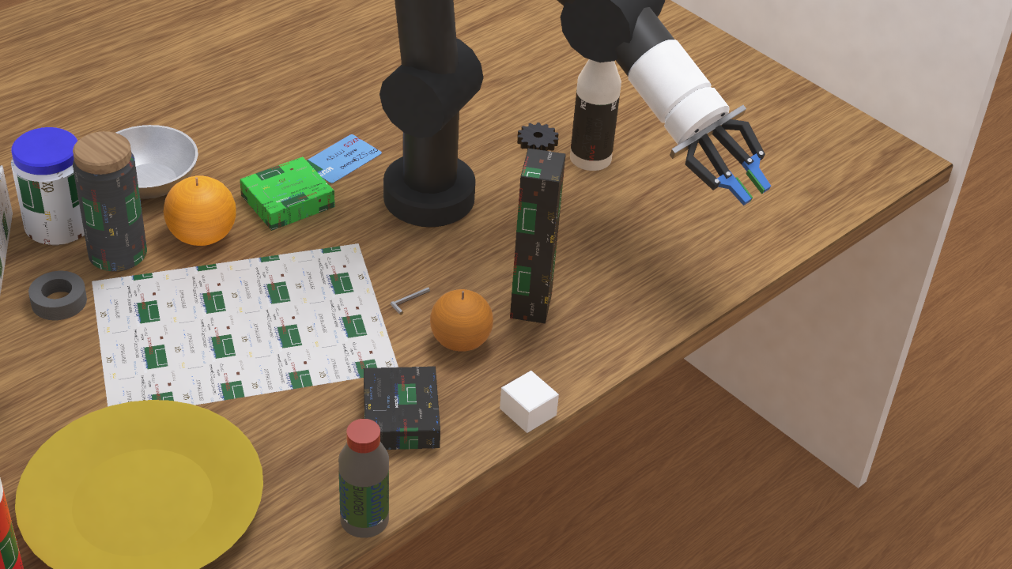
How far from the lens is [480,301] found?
5.258 ft

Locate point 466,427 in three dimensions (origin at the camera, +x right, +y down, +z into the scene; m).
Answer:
(-0.040, 0.145, 1.546)

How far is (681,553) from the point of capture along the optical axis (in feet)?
7.28

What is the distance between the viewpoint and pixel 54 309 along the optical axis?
1.62 meters

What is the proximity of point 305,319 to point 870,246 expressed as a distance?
2.765 feet

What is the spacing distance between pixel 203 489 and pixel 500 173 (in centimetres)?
58.7

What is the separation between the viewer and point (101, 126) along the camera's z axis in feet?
6.19

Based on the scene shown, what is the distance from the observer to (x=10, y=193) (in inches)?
70.12

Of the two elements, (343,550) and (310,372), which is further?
(310,372)

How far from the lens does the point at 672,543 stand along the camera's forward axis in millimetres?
2230

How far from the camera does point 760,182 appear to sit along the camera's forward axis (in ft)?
5.17

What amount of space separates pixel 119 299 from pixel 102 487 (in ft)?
0.88

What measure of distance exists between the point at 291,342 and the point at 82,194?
0.888 ft

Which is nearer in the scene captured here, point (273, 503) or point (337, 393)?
point (273, 503)

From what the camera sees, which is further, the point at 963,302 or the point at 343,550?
the point at 963,302

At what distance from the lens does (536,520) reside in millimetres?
2248

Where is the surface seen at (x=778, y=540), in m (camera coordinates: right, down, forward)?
(0.399, 0.375, 2.245)

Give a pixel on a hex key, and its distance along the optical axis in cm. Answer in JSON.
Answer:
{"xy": [407, 299], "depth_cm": 167.8}
